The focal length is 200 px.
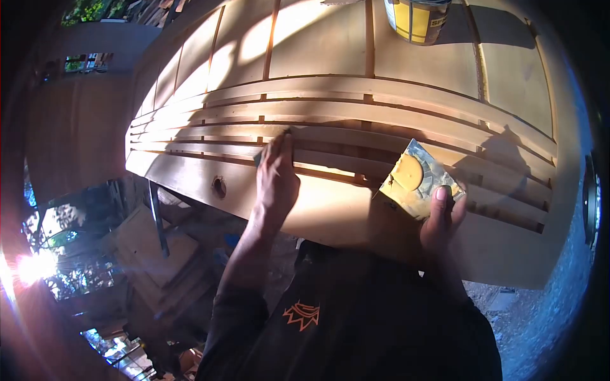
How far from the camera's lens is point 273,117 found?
1.238 ft

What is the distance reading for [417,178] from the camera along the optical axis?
219 mm

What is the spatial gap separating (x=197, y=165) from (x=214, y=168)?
0.283 feet

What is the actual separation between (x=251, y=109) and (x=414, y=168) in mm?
341

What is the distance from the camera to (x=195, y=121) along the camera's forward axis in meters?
0.495

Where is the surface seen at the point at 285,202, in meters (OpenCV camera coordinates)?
(-0.022, 0.006, 0.304)

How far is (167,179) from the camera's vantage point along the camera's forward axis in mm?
628

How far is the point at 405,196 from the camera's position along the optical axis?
0.814 ft

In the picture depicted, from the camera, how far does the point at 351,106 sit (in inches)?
11.76

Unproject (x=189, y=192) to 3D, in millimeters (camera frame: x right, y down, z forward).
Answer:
(-356, -19, 562)

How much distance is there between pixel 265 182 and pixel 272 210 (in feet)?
0.150

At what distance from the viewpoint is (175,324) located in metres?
1.581

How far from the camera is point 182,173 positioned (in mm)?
561

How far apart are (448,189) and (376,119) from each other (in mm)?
160

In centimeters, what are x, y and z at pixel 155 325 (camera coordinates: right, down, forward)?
(-167.0, 147.7, 142.8)

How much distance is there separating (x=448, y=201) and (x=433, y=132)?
12.3 centimetres

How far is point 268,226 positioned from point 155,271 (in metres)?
2.232

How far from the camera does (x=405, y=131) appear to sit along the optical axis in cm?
27.4

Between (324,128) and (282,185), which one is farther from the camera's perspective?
(324,128)
